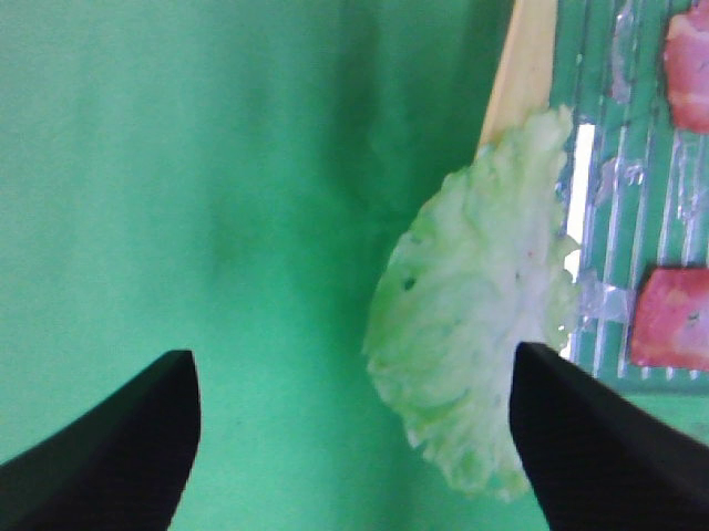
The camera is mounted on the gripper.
### Describe the bacon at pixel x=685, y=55's position with the gripper's fingertips as the reference point: three values x, y, z in millimeters, camera axes x right, y down, z forward.
(130, -104, 95)

### What are the components, in millimeters, of the vector that starts at the fingertips and ends at the lettuce? Use camera axes x right, y down, z forward.
(35, -19, 35)

